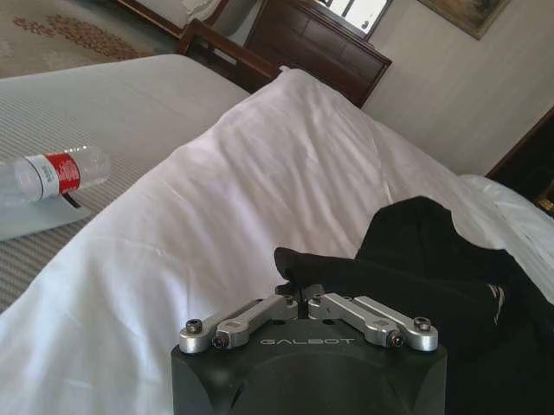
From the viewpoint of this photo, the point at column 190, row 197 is 381 millimetres away.
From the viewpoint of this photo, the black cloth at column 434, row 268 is 562 millimetres away.
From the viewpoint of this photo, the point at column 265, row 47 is 2872 millimetres away.
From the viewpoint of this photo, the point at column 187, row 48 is 1537 millimetres away.
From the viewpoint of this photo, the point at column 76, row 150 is 529 millimetres away.
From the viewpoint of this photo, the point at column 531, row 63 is 3045 millimetres away.
